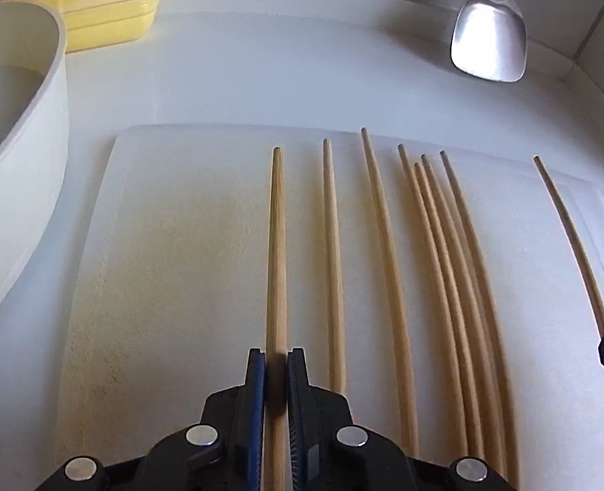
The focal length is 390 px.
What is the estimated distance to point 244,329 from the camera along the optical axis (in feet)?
0.526

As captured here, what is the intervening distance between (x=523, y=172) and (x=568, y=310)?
0.114 m

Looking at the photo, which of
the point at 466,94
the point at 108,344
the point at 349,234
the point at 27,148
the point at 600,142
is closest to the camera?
the point at 27,148

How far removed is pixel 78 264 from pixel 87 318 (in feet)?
0.115

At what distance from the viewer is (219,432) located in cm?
7.7

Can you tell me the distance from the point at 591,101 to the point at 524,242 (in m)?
0.374

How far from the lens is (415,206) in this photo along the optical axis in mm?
214

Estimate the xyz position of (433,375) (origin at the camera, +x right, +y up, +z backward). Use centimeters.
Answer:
(6.0, -5.8, -16.2)

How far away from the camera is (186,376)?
145 millimetres

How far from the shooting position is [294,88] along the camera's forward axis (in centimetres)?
27.5

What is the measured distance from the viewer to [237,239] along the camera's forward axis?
0.183m

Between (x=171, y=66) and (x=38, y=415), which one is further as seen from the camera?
(x=171, y=66)

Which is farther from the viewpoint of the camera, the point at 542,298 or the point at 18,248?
the point at 542,298

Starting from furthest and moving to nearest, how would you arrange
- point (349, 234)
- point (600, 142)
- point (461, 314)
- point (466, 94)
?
point (600, 142) > point (466, 94) > point (349, 234) > point (461, 314)

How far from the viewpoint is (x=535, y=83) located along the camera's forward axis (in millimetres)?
395

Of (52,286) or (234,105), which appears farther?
(234,105)

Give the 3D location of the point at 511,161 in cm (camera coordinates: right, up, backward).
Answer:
(16.3, 6.6, -26.6)

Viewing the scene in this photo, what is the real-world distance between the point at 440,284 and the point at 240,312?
3.82 inches

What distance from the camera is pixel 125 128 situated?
0.226 metres

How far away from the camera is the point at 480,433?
0.476 feet

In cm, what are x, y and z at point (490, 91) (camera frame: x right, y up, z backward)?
(19.5, 15.8, -34.3)

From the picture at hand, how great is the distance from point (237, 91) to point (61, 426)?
0.777ft

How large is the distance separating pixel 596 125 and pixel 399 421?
1.605 ft
